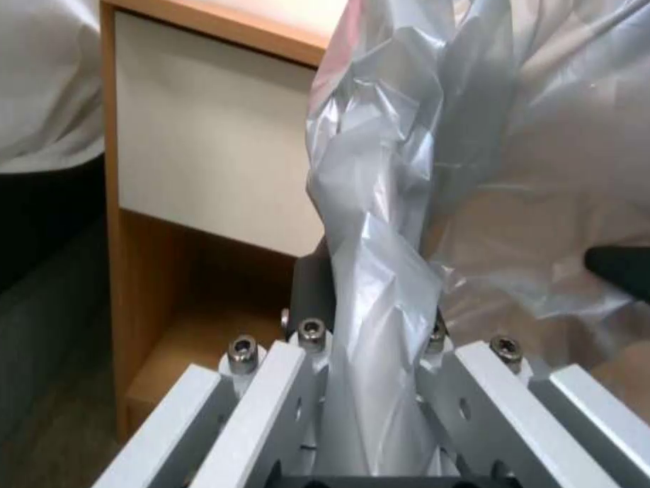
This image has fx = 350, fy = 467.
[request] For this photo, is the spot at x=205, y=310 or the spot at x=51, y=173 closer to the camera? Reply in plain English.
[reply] Of the spot at x=205, y=310 and the spot at x=51, y=173, the camera is closer to the spot at x=51, y=173.
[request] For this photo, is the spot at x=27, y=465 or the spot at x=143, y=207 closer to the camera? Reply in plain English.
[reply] Of the spot at x=27, y=465 and the spot at x=143, y=207, the camera is closer to the spot at x=143, y=207.
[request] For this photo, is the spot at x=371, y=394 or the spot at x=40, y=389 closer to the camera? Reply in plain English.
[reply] Of the spot at x=371, y=394 and the spot at x=40, y=389, the camera is closer to the spot at x=371, y=394.
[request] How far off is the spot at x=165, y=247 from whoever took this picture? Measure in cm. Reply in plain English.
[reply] The photo places the spot at x=165, y=247 at a depth of 51.2 cm.
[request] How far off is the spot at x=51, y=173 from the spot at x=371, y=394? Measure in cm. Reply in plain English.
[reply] Going straight from the spot at x=371, y=394 to the spot at x=51, y=173 covers 42.1 cm.
